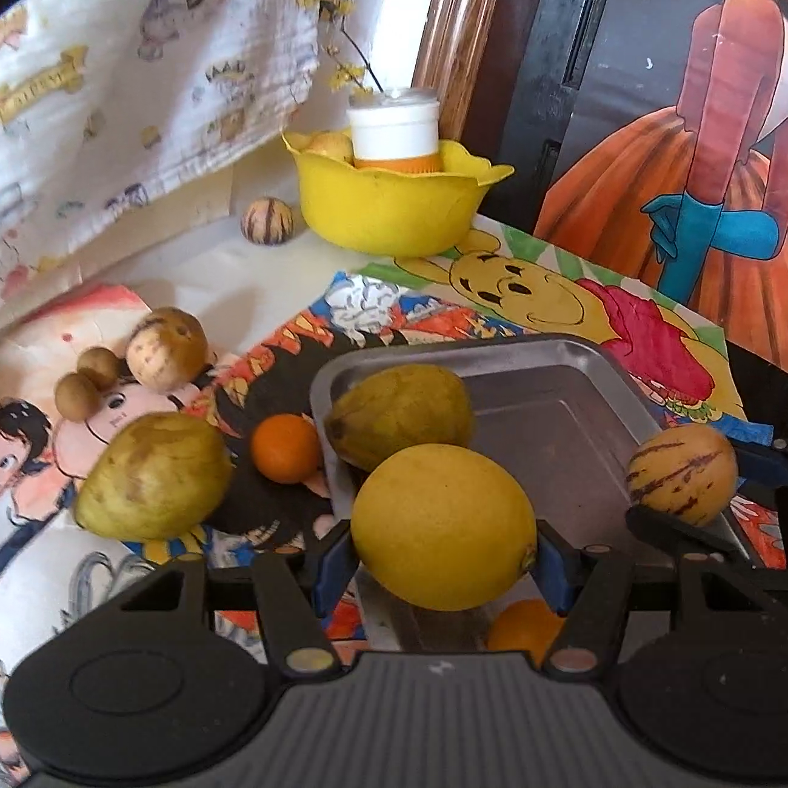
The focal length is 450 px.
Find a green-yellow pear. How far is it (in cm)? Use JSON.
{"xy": [399, 416], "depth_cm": 18.8}
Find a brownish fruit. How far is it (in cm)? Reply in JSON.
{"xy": [167, 347], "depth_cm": 20.4}
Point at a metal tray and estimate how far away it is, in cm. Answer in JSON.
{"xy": [560, 419], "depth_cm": 27.1}
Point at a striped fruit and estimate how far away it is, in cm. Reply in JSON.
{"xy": [267, 220], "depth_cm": 36.4}
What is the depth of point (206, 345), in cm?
23.4
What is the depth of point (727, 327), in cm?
69.8
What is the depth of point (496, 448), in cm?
24.5
